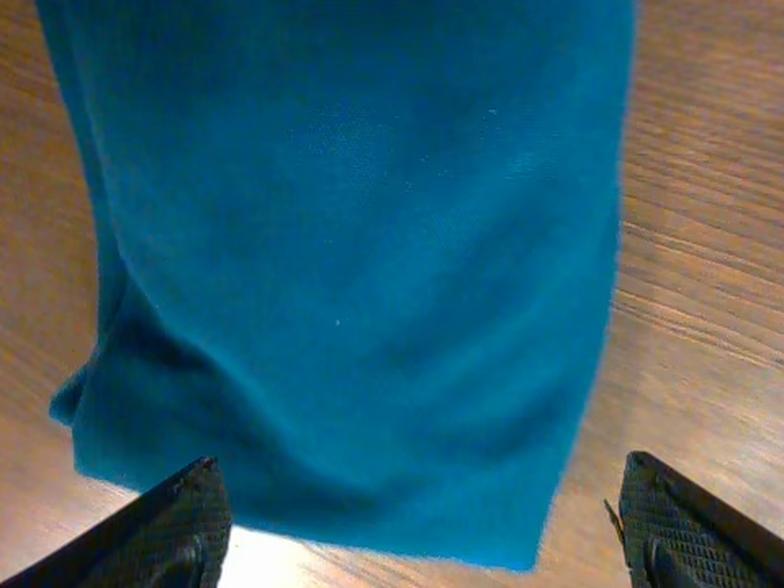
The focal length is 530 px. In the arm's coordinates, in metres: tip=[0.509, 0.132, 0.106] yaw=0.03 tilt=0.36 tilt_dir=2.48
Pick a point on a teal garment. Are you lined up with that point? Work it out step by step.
Teal garment: pixel (352, 151)
Spot straight below the gripper: (492, 354)
Offset right in the image ~ -0.040 m
Offset up in the image ~ 0.060 m
Image right, in the arm's axes = (cos(yaw), sin(yaw)) = (cos(0.03), sin(0.03)) = (1.000, 0.030)
Image up, in the arm's axes = (-sin(yaw), cos(yaw)) = (-0.030, 1.000)
Move = offset right * image right + offset up * image up = -0.040 * (1.000, 0.030) + 0.060 * (-0.030, 1.000) = (-0.042, 0.059) m
Target = tip + move = (0.509, 0.132) + (-0.042, 0.059) = (0.467, 0.191) m
Length of the move = sqrt((-0.042)**2 + 0.059**2) = 0.072 m
Lined up (within 0.02 m)? 0.072 >= 0.02, so no
